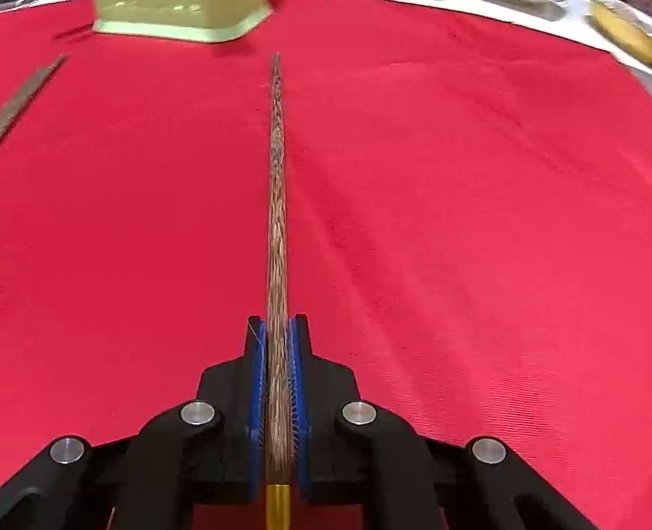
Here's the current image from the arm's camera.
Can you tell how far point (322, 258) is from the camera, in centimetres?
15.8
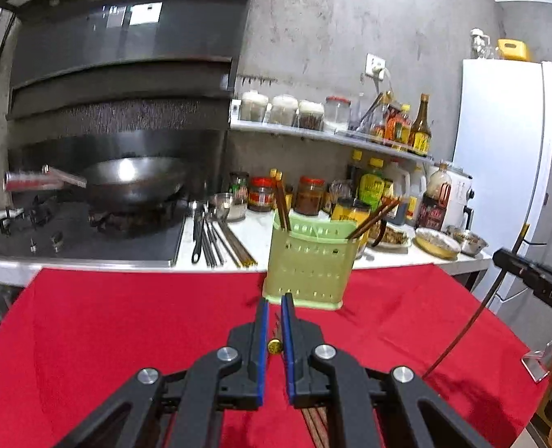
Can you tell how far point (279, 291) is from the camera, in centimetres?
40.0
